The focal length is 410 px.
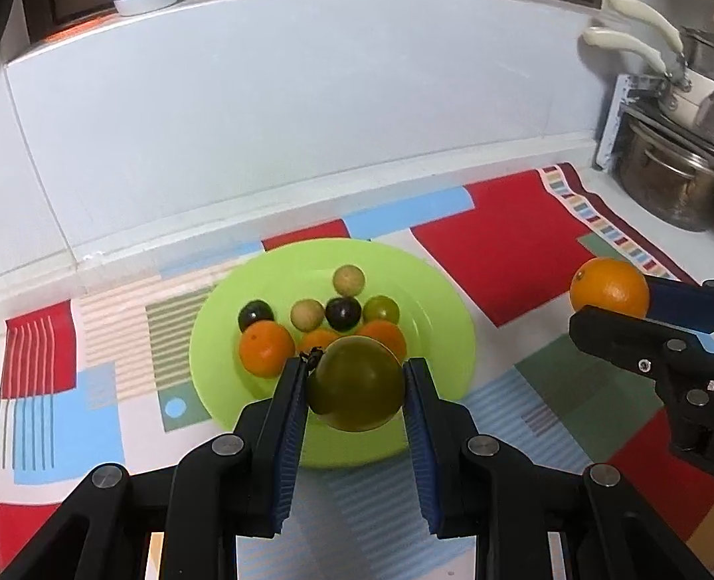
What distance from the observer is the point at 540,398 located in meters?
0.28

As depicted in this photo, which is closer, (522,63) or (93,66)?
(93,66)

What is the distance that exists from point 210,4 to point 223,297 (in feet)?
0.80

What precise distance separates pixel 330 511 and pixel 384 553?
4.3 centimetres

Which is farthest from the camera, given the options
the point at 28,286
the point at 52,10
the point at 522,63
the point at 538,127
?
the point at 538,127

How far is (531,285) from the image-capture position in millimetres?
369

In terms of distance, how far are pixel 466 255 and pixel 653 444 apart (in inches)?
10.01

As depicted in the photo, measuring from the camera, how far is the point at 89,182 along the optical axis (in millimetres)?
291

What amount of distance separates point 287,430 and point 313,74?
0.32 metres

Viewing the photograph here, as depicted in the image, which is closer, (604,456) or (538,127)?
(604,456)

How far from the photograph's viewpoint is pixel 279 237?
15.55 inches

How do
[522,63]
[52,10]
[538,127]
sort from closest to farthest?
[52,10] → [522,63] → [538,127]

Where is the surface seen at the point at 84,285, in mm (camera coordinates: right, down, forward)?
(-263, -1, 332)

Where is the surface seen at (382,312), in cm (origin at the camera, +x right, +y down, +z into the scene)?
(2.0, 1.7, 31.4)

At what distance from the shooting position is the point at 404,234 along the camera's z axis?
42.1 centimetres

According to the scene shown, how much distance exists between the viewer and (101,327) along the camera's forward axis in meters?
0.32

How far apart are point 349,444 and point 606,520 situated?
0.681 ft

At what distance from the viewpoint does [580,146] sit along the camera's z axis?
0.52m

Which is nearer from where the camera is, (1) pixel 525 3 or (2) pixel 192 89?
(2) pixel 192 89

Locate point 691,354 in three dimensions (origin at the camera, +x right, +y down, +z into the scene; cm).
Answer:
(10.2, 2.2, 9.3)

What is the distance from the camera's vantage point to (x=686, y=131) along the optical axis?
1.260 feet

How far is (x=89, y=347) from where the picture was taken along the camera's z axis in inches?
12.19

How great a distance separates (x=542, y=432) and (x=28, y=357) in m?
0.44
